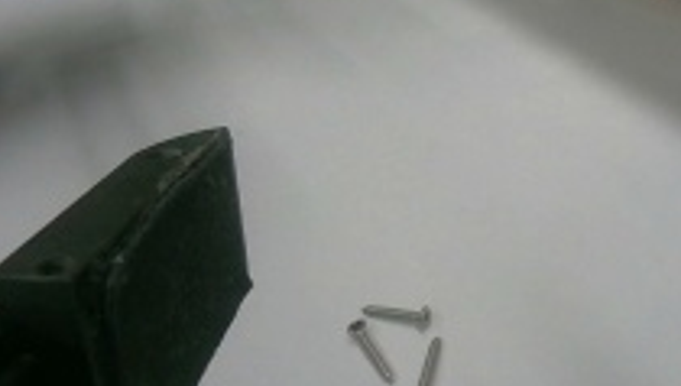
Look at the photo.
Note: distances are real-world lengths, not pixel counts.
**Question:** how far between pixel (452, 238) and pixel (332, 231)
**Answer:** 48mm.

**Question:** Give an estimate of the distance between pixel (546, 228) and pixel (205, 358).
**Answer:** 168mm.

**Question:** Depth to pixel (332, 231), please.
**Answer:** 272mm.

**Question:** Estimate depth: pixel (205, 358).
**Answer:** 96mm.

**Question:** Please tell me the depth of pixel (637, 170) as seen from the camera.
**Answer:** 244mm.

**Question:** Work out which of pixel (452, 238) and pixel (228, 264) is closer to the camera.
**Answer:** Pixel (228, 264).

